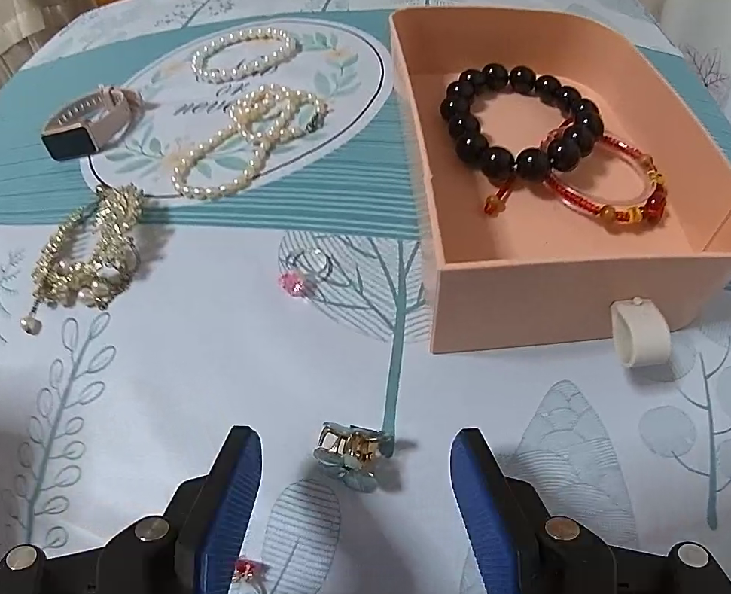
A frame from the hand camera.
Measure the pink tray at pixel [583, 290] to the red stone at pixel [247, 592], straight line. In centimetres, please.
about 13.7 centimetres
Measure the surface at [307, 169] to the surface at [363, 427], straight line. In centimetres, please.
about 12.4 centimetres
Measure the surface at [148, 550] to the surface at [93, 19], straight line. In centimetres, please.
about 59.4 centimetres
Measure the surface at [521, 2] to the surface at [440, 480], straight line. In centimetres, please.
about 37.0 centimetres
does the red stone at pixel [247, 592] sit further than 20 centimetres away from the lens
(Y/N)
N
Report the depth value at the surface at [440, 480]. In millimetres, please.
about 133 millimetres
